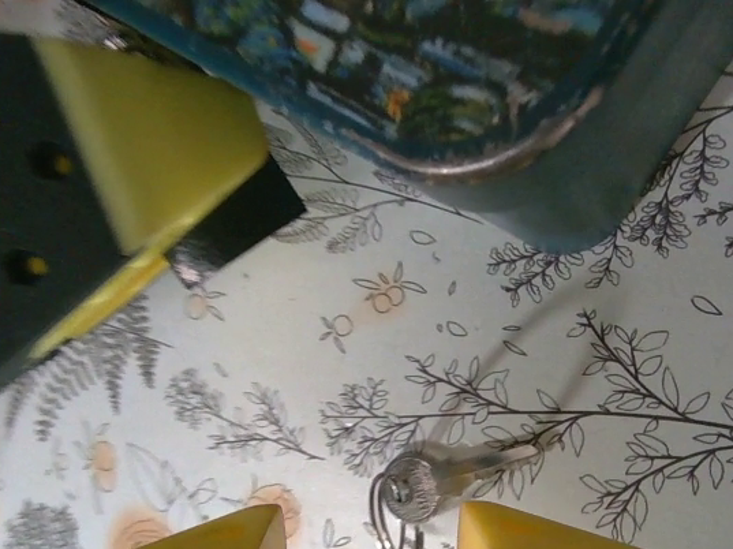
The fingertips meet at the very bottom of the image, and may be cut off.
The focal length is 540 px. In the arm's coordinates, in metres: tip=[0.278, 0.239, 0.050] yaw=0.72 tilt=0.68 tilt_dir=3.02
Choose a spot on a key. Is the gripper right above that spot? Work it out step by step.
Key: pixel (421, 481)
Spot straight below the gripper: (445, 484)
Gap right in the picture ≈ -0.005 m
Gap up in the picture ≈ 0.000 m
Picture right, in the arm's axes = (cos(yaw), sin(yaw)) = (cos(0.72), sin(0.72)) = (0.752, 0.659)
Picture up, in the arm's axes = (-sin(yaw), cos(yaw)) = (-0.659, 0.752)
Move = gap right * picture right + gap up * picture up = -0.005 * (0.752, 0.659) + 0.000 * (-0.659, 0.752) = (-0.004, -0.003) m
Target = tip + move = (0.278, 0.239) + (-0.004, -0.003) = (0.274, 0.236) m
Distance to move = sqrt((-0.004)^2 + (-0.003)^2) = 0.005 m
Lined up (within 0.02 m)? 0.005 < 0.02, so yes
